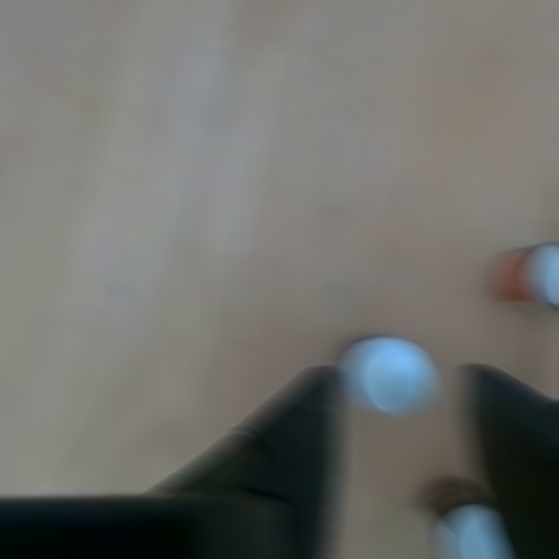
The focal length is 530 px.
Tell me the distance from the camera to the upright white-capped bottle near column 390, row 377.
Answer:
14.1 centimeters
